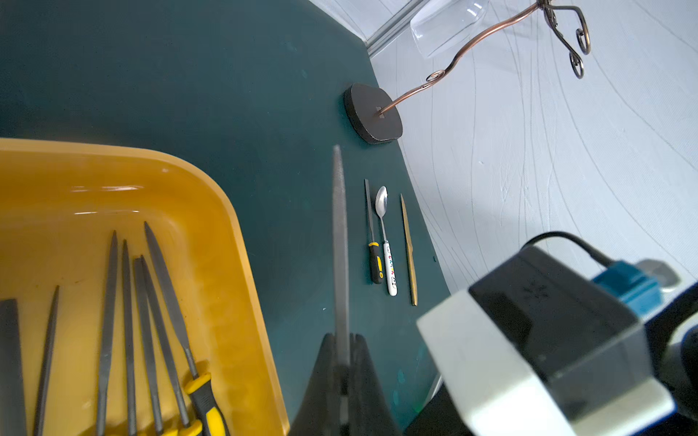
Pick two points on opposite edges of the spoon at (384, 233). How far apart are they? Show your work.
Physical size: about 17.2 cm
Edge pixels: (380, 188), (390, 294)
Size in pixels = sqrt((390 - 380)^2 + (294 - 188)^2) = 106 px
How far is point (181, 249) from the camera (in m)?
0.196
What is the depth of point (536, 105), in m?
0.489
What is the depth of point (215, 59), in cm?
28.1
